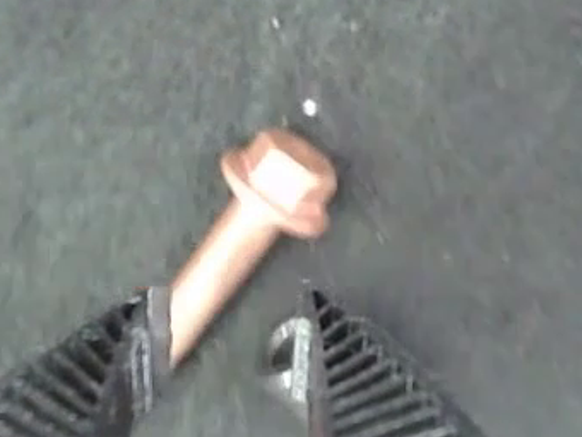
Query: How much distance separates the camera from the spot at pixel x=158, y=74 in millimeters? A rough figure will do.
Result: 139
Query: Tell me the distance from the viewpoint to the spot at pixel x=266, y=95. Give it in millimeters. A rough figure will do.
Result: 141
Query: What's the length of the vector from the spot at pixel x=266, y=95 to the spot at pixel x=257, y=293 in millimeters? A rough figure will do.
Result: 43
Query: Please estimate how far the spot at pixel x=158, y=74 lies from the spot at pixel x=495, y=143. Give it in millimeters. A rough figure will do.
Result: 63
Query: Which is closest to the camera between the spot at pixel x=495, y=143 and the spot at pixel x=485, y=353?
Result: spot at pixel x=495, y=143
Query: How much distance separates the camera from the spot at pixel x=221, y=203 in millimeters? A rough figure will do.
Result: 151
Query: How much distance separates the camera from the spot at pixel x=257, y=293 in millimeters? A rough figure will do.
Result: 161
